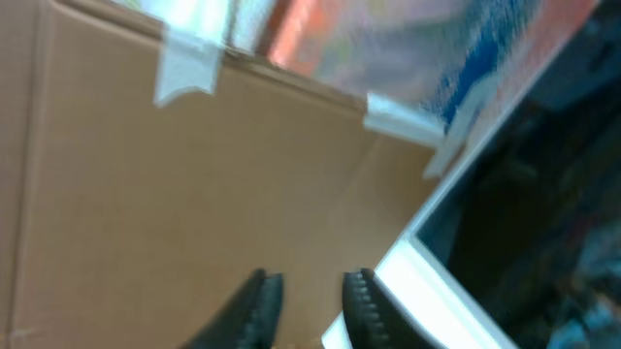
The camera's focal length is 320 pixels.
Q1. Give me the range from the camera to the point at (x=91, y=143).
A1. 29 cm.

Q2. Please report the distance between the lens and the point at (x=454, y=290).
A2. 61 cm.

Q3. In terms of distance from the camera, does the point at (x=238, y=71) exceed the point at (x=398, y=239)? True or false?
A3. False.

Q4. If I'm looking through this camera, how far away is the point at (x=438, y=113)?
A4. 50 cm.

